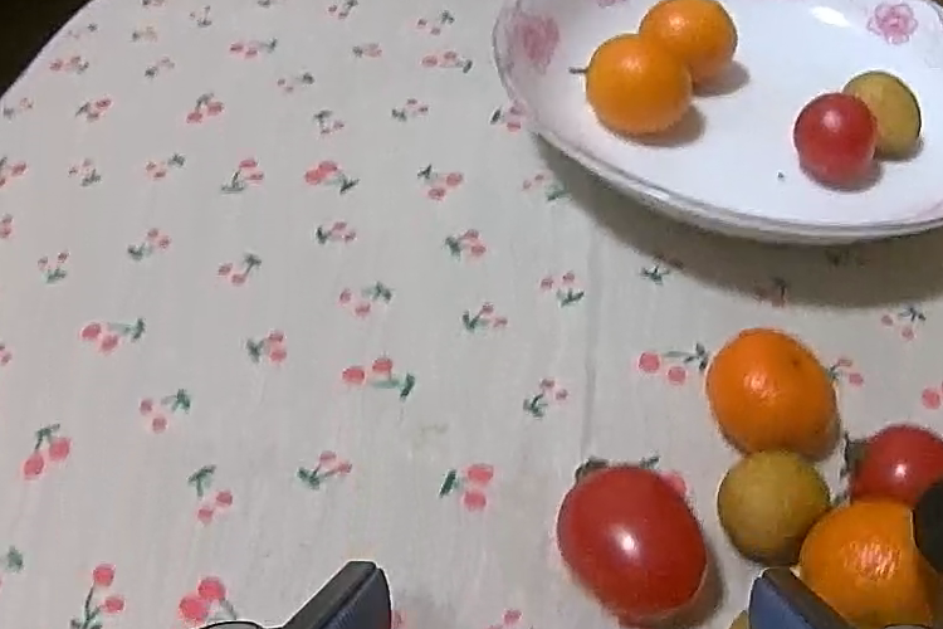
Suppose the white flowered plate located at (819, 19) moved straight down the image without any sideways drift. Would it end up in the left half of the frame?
no
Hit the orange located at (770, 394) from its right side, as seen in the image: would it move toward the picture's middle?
yes
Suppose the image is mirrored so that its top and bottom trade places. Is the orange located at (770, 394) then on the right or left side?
right
